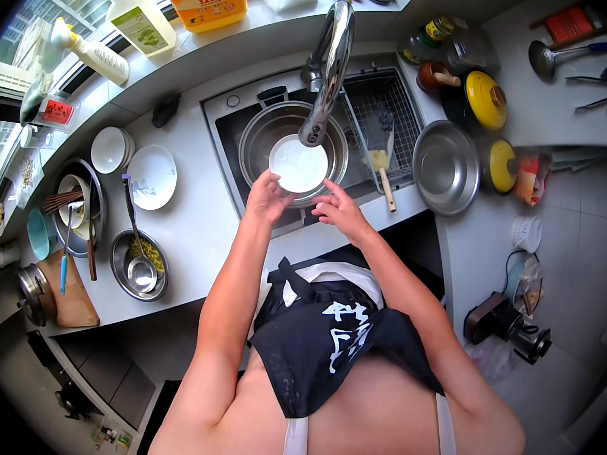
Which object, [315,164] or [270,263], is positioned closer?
[315,164]

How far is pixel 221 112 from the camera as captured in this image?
57.3cm

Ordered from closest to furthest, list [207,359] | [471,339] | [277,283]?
1. [207,359]
2. [277,283]
3. [471,339]

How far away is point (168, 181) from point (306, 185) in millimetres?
381

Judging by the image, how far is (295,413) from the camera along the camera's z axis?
17.4cm

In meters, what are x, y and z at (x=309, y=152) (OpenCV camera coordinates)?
(0.012, -0.166, 0.499)

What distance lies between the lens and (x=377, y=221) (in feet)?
2.237

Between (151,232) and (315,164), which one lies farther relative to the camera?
(151,232)

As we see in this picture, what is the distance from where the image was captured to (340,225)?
0.446 meters

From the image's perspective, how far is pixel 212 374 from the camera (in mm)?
232

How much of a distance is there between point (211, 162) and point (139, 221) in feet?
0.962

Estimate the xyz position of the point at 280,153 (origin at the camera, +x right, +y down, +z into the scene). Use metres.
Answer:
(-0.052, -0.164, 0.501)

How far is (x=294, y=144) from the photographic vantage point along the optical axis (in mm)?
498

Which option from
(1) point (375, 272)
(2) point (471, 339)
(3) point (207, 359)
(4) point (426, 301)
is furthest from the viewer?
(2) point (471, 339)

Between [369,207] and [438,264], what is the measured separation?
1.555 feet

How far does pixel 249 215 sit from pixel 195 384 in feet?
1.056

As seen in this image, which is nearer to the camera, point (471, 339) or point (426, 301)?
point (426, 301)

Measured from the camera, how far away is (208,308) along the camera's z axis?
35.4cm

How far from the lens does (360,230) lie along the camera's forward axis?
1.426 ft

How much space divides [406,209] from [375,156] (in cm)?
20.3

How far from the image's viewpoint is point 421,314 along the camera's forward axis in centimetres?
34.7

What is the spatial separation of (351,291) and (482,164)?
24.59 inches

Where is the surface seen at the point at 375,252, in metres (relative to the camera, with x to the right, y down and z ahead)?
(0.135, 0.048, 0.423)
